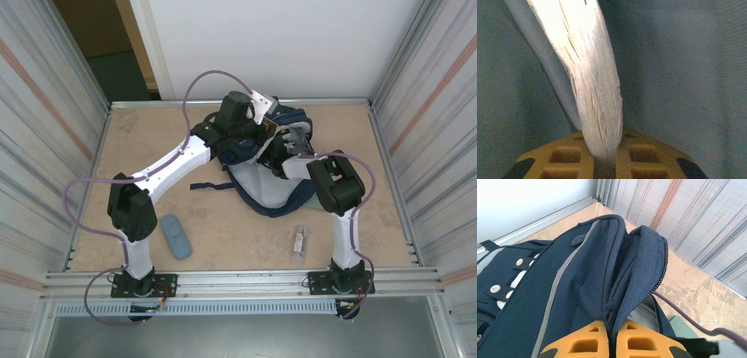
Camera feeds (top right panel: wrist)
<question>Sideways, where's the book at (572, 49) compared to the fingertips?</question>
<answer>11 mm to the left</answer>
<question>What is the distance between the camera and the book at (572, 49)?</question>
<answer>60 mm</answer>
<question>Robot, how far up or down in your own frame do you need to shift to line up with the book at (572, 49)?</question>
<answer>50 mm up</answer>
